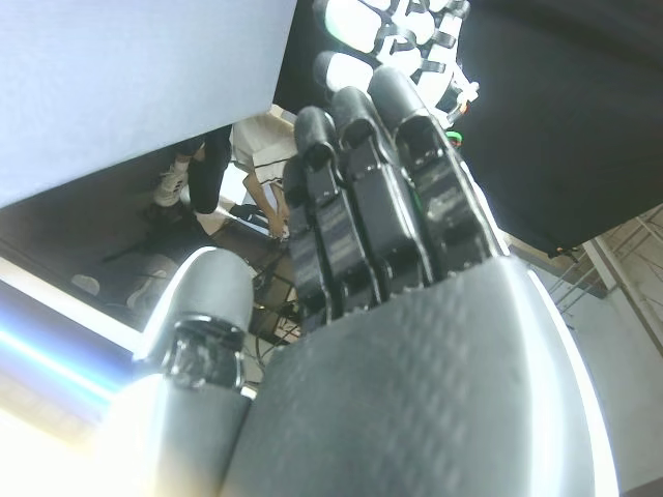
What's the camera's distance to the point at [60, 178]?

That's 0.304 m.

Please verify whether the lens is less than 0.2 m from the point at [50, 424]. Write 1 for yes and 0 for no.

0

